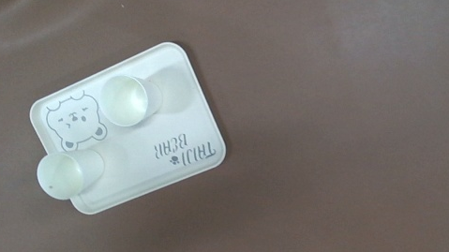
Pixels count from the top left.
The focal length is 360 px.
the tray camera depth (m):
0.629
width (the cup near (65, 172)) (m):
0.071
the cup near (65, 172) major axis length (m):
0.101
3D distance between the cup near (65, 172) and the tray near (177, 143) (m):
0.180
